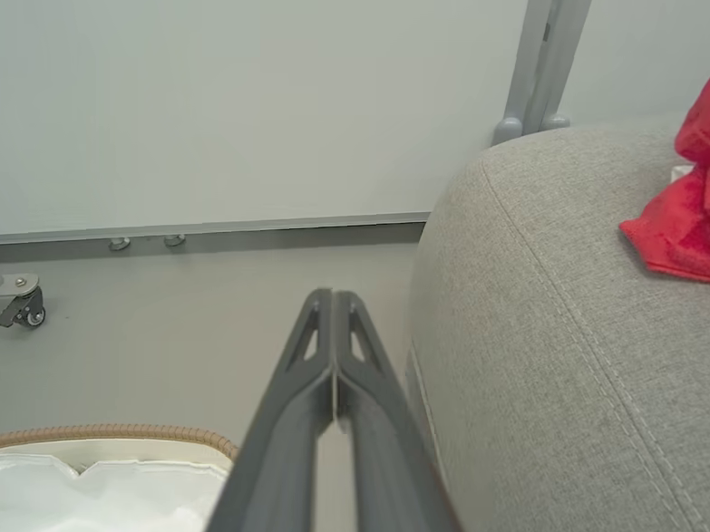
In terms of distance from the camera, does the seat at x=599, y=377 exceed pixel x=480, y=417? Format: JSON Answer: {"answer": false}
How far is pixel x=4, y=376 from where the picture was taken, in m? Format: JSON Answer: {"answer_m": 0.596}
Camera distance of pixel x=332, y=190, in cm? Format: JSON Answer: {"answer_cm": 71.4}
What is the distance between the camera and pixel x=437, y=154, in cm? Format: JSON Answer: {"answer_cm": 68.9}
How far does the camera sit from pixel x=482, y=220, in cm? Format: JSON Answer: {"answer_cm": 34.6}
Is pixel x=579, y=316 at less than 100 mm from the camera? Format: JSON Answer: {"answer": false}
